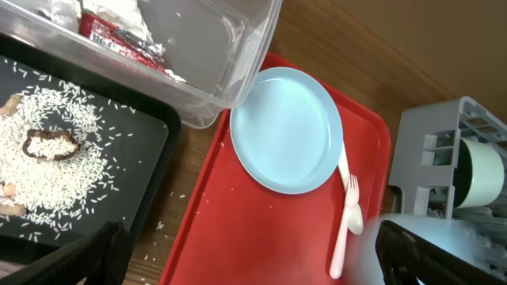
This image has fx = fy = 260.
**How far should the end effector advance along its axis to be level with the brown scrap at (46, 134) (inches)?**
6.2 in

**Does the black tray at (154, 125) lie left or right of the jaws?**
left

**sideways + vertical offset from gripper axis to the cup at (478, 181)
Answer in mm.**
316 mm right / 134 mm down

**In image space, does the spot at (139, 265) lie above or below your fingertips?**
below

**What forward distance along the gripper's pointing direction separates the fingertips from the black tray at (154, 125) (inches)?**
8.7 in

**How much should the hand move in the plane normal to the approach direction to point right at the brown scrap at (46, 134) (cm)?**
20.4 cm left / 3.0 cm down

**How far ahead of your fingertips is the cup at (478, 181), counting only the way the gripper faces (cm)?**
22.9 cm

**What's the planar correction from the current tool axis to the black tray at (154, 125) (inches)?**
4.8 in left / 1.8 in down

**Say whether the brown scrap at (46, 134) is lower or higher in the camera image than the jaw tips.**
higher

